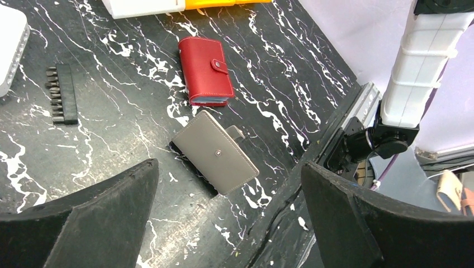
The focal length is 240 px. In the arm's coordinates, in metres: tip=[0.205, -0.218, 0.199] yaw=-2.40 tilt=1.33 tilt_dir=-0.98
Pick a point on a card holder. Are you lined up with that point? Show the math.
Card holder: pixel (204, 142)
Going straight down, the gripper lands at: (151, 203)
Offset right in the picture ≈ 0.042 m
Offset up in the picture ≈ 0.070 m
Picture right, in the arm's axes = (cos(yaw), sin(yaw)) = (cos(-2.40), sin(-2.40)) = (-0.737, -0.675)
Picture up, in the arm's axes = (-sin(yaw), cos(yaw)) = (0.675, -0.737)
Move = offset right * picture right + offset up * picture up = 0.042 * (-0.737, -0.675) + 0.070 * (0.675, -0.737) = (0.016, -0.080) m
Goal = tip + move = (0.205, -0.218) + (0.016, -0.080) = (0.221, -0.298) m
Length of the move = sqrt(0.016^2 + (-0.080)^2) = 0.082 m
Lined up (within 0.02 m)? 0.082 >= 0.02, so no
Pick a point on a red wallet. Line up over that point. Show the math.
Red wallet: pixel (201, 51)
Going straight down, the gripper lands at: (151, 203)
Offset right in the picture ≈ 0.037 m
Offset up in the picture ≈ 0.228 m
Picture right, in the arm's axes = (cos(yaw), sin(yaw)) = (cos(-2.40), sin(-2.40)) = (-0.737, -0.675)
Picture up, in the arm's axes = (-sin(yaw), cos(yaw)) = (0.675, -0.737)
Move = offset right * picture right + offset up * picture up = 0.037 * (-0.737, -0.675) + 0.228 * (0.675, -0.737) = (0.127, -0.193) m
Goal = tip + move = (0.205, -0.218) + (0.127, -0.193) = (0.332, -0.411) m
Length of the move = sqrt(0.127^2 + (-0.193)^2) = 0.231 m
Already lined up (within 0.02 m)? 0.231 >= 0.02, so no
